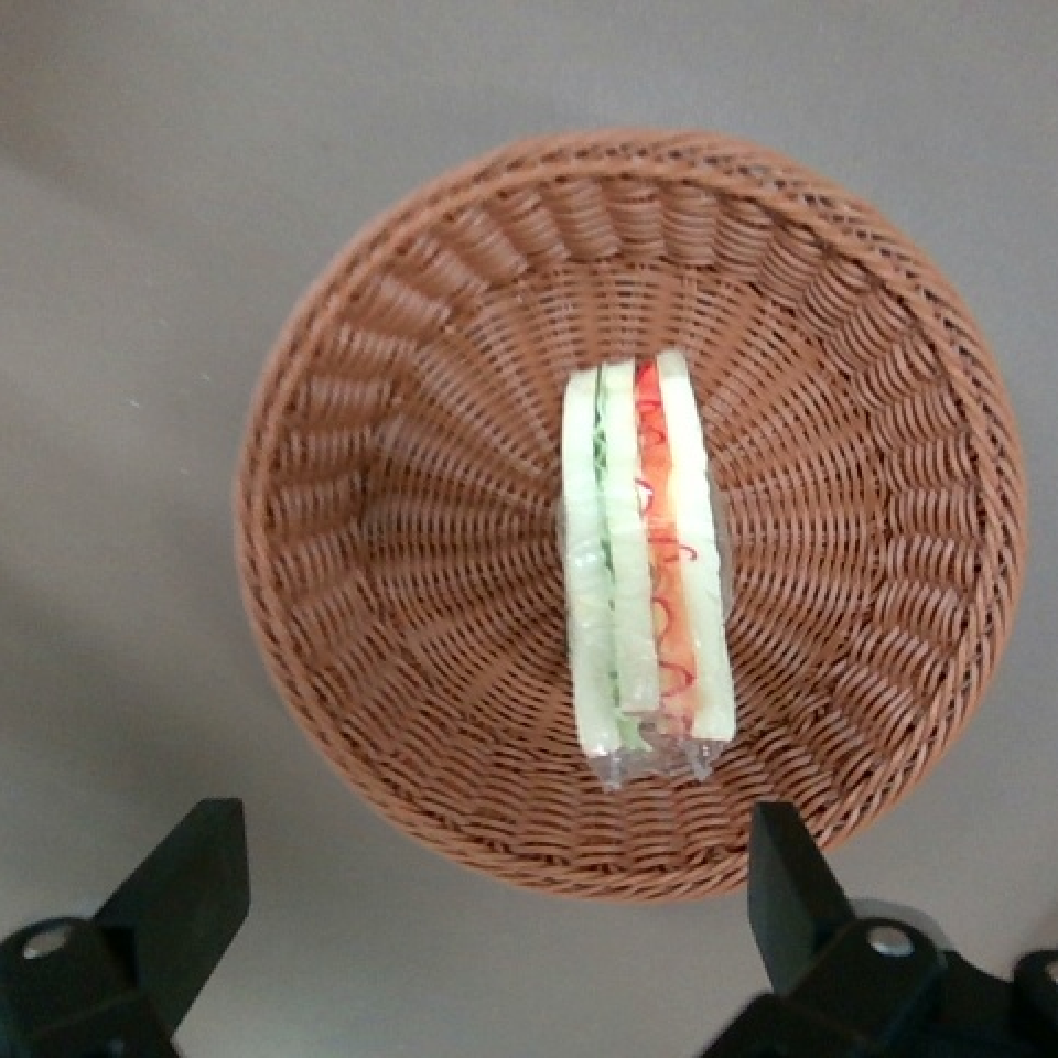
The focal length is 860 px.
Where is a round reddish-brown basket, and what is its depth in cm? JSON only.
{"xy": [408, 552], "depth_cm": 36.9}
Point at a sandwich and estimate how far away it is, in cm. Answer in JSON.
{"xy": [649, 565], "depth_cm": 27.6}
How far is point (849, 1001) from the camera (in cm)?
9.3
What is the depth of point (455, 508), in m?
0.361
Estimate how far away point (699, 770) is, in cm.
26.7
